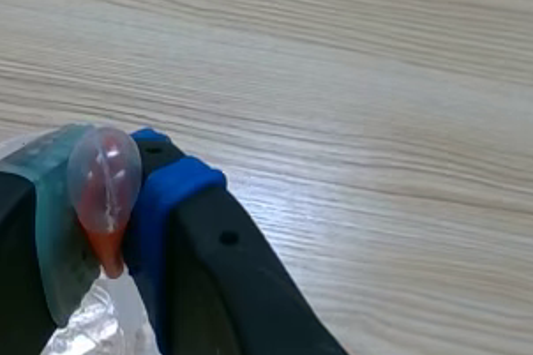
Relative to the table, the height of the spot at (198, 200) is 184 millimeters.
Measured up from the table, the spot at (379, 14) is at 0 millimeters.
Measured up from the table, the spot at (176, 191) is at 181 millimeters.
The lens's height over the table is 270 millimeters.
